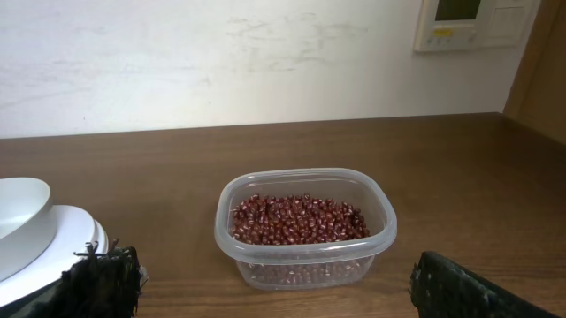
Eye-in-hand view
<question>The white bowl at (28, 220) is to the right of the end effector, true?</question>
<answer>No</answer>
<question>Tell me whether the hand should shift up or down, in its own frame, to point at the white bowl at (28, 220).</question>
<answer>Down</answer>
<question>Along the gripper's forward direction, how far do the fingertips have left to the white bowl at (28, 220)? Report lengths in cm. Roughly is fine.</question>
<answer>13 centimeters</answer>
